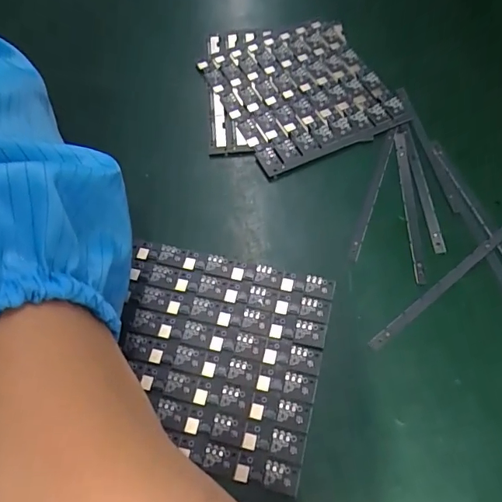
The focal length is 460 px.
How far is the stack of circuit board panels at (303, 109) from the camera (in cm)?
28.2
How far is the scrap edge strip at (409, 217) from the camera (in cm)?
24.2
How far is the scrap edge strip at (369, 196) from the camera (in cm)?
24.5
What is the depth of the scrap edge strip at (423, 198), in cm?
24.5
